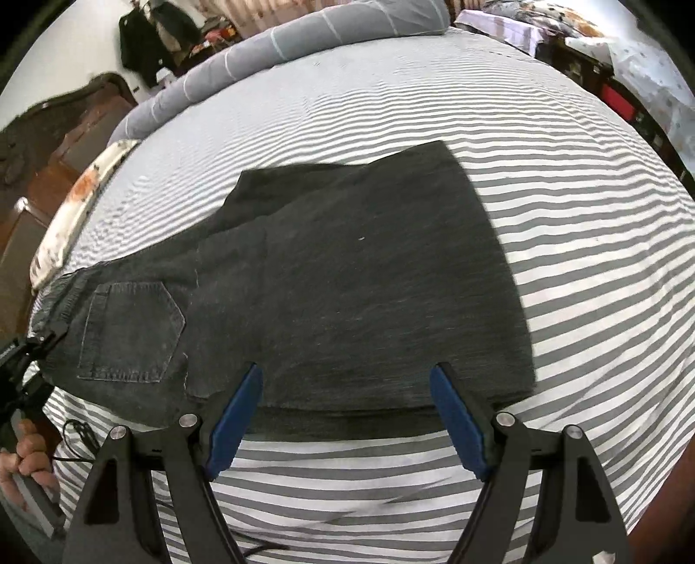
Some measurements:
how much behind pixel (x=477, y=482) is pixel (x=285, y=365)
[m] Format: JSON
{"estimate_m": 0.058}
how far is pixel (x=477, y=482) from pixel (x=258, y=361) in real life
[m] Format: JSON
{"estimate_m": 0.179}
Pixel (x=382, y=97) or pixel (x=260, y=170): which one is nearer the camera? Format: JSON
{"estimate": "pixel (x=260, y=170)"}
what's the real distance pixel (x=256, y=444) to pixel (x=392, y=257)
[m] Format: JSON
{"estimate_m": 0.175}
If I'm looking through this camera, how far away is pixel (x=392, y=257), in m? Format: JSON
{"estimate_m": 0.196}
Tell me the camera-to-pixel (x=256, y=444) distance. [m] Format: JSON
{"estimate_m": 0.170}
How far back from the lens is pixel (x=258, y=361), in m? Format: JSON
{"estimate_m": 0.190}
